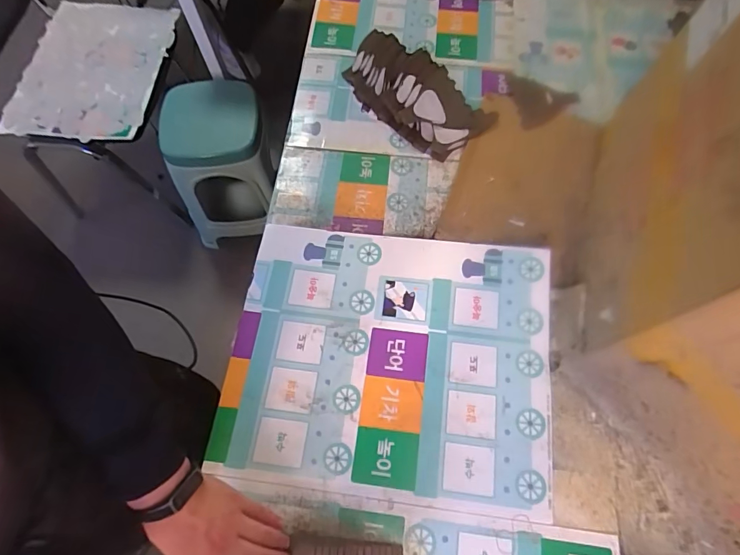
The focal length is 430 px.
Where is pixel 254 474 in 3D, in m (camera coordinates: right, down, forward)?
(-0.153, 0.261, 0.568)

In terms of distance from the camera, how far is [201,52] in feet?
4.288

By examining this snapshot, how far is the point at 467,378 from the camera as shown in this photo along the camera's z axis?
605 mm

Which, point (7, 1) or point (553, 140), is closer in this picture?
point (553, 140)

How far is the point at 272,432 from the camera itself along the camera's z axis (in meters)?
0.587

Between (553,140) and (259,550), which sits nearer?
(259,550)

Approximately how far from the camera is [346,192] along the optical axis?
74.3 cm

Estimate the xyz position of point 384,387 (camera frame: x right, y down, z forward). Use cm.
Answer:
(2.0, 15.7, 60.5)

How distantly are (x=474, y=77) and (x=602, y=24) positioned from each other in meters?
0.308

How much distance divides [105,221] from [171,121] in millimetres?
446

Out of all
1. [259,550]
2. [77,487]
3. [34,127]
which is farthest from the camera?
[34,127]

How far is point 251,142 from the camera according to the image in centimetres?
121.1

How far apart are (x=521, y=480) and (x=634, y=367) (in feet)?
0.681

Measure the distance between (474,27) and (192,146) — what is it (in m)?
0.857

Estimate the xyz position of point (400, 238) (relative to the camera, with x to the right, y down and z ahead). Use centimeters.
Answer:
(5.0, -6.4, 70.0)

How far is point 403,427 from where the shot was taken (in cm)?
58.2

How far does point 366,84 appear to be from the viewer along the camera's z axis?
0.831 metres

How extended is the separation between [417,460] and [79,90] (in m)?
1.426

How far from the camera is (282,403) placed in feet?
1.972

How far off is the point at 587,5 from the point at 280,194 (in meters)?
0.778

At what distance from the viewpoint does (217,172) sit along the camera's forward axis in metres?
1.222

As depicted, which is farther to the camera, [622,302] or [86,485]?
[622,302]

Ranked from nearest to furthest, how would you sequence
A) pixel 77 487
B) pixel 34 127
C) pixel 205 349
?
1. pixel 77 487
2. pixel 34 127
3. pixel 205 349
